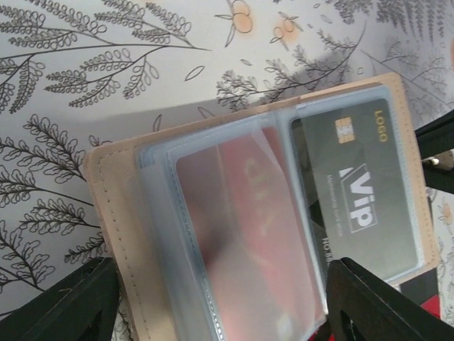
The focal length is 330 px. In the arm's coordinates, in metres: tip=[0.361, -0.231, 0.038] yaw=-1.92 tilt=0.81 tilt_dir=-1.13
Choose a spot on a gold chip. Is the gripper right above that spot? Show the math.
Gold chip: at (345, 130)
Where the gripper would land: (203, 269)
Gap right in the image ~ 0.076 m
Gap up in the image ~ 0.051 m
Image right, in the arm's axes = (cos(yaw), sin(yaw)) = (cos(-1.92), sin(-1.92)) = (-0.342, -0.940)
Image up, in the arm's axes = (-sin(yaw), cos(yaw)) = (0.940, -0.342)
Move = gap right * image right + gap up * image up = 0.076 * (-0.342, -0.940) + 0.051 * (0.940, -0.342) = (0.022, -0.089) m
Goal = tip + move = (0.361, -0.231) + (0.022, -0.089) = (0.383, -0.320) m
Distance to move = sqrt(0.022**2 + (-0.089)**2) = 0.092 m
Lined up (within 0.02 m)? 0.092 >= 0.02, so no
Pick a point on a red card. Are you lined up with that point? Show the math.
Red card: at (244, 219)
Where the gripper would land: (203, 269)
Gap right in the image ~ 0.018 m
Gap up in the image ~ 0.014 m
Image right, in the arm's axes = (cos(yaw), sin(yaw)) = (cos(-1.92), sin(-1.92)) = (-0.342, -0.940)
Image up, in the arm's axes = (-sin(yaw), cos(yaw)) = (0.940, -0.342)
Move = gap right * image right + gap up * image up = 0.018 * (-0.342, -0.940) + 0.014 * (0.940, -0.342) = (0.007, -0.022) m
Goal = tip + move = (0.361, -0.231) + (0.007, -0.022) = (0.368, -0.253) m
Distance to move = sqrt(0.007**2 + (-0.022)**2) = 0.023 m
Lined up (within 0.02 m)? 0.023 >= 0.02, so no
